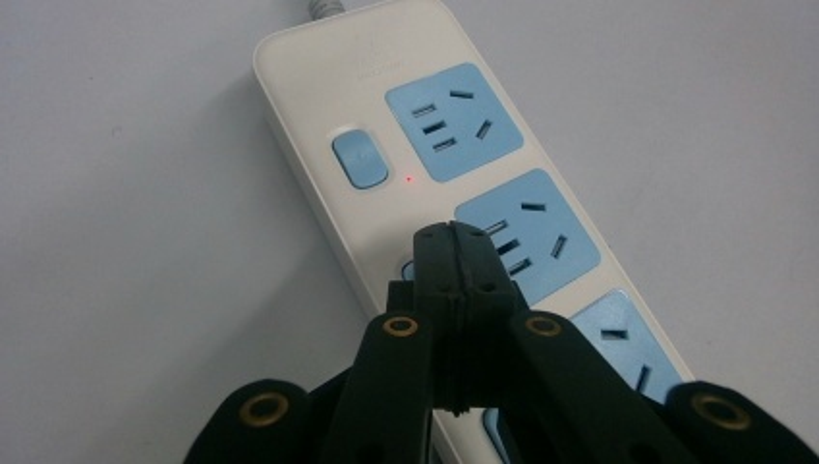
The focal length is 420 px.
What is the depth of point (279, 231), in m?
0.14
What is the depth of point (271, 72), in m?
0.12
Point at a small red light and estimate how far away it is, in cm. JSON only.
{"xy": [410, 178], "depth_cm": 12.0}
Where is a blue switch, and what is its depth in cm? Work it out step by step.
Location: (358, 157)
Opposite edges: (346, 131), (374, 186)
Size in pixels = √((374 - 346)² + (186 - 131)²) = 62 px
Real size ≈ 1.8 cm
Depth = focal length · real size / size in pixels = 420 · 1.8 / 62 = 12.2 cm
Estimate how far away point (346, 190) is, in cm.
11.7
